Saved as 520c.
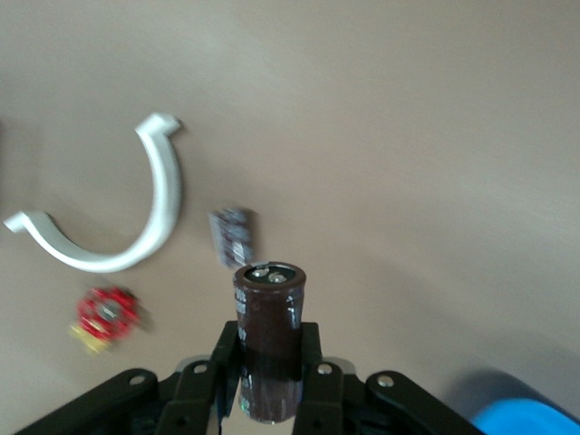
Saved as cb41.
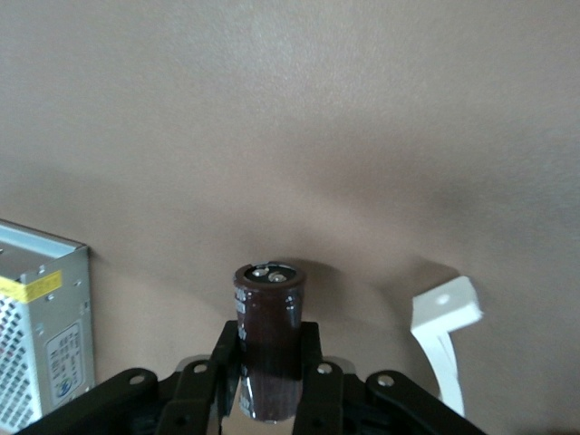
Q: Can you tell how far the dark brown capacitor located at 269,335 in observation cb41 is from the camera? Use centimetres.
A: 13.5
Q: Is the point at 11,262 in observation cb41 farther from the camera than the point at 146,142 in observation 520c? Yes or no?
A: No
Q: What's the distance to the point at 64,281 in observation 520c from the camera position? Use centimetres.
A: 36.5
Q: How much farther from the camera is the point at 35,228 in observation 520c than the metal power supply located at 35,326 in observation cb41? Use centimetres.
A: 15.2
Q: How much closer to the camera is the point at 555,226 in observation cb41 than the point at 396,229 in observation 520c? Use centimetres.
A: 15.9
